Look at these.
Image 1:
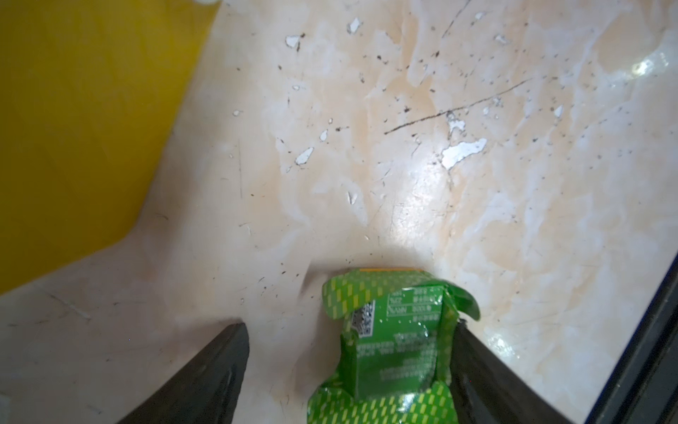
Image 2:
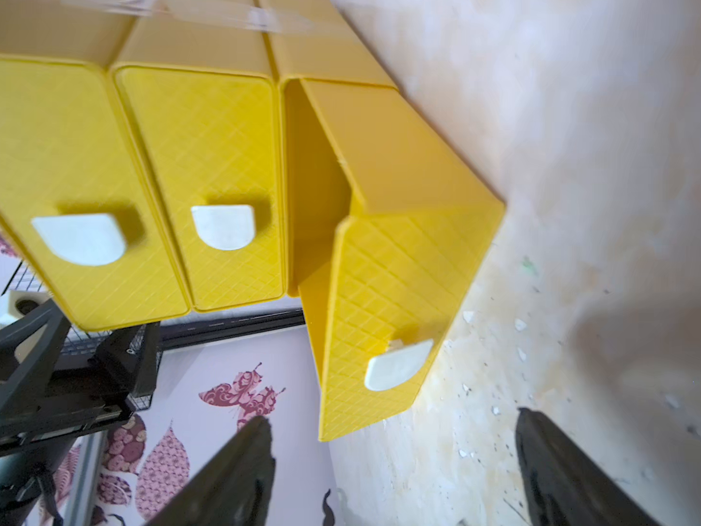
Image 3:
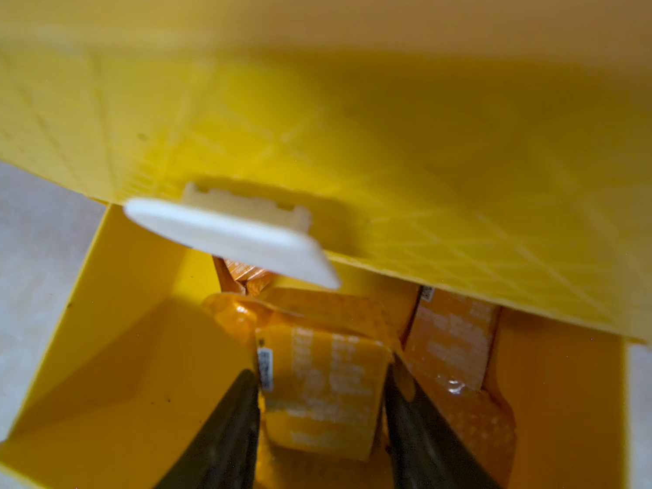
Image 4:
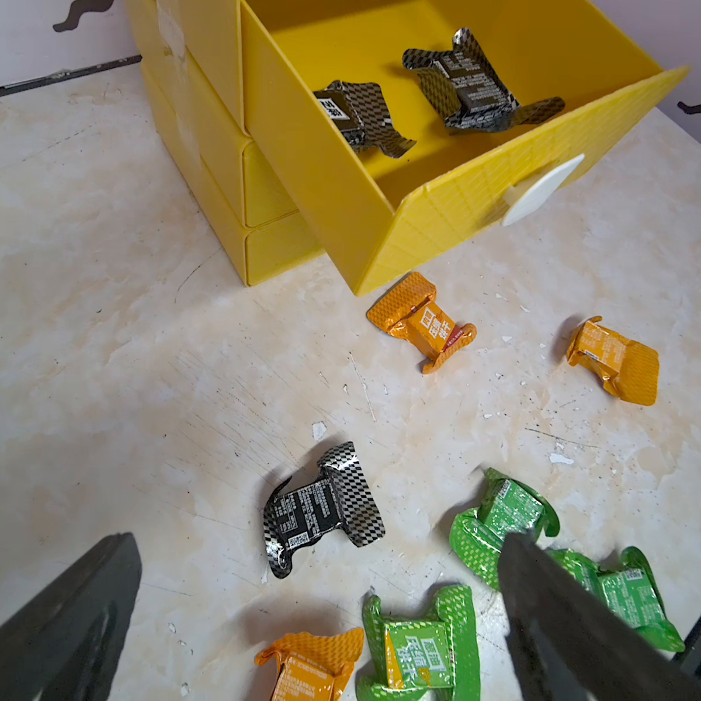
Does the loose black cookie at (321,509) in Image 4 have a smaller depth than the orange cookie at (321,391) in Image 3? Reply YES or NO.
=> NO
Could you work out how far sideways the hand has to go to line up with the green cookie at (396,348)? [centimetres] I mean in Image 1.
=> right: 2.0 centimetres
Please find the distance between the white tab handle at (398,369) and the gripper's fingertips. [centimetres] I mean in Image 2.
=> approx. 8.0 centimetres
